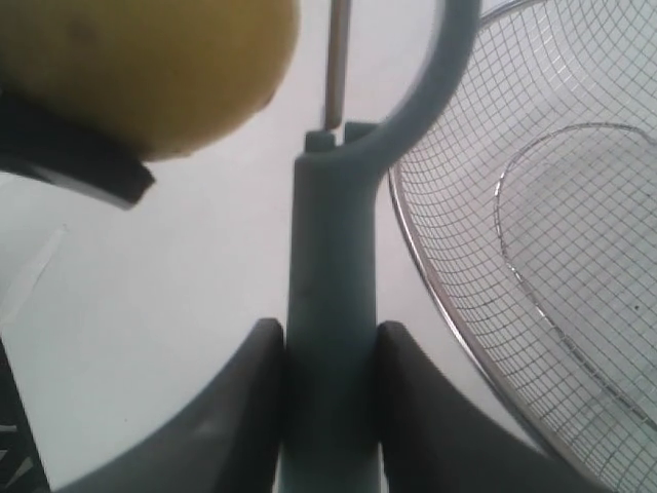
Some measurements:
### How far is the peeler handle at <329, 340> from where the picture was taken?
approx. 100 mm

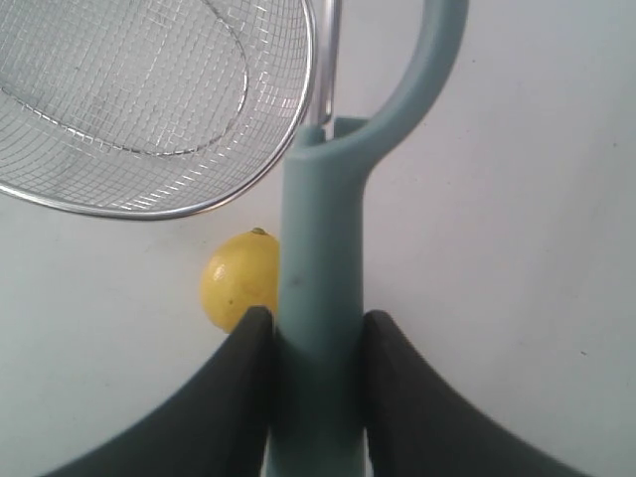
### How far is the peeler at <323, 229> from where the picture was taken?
approx. 105 mm

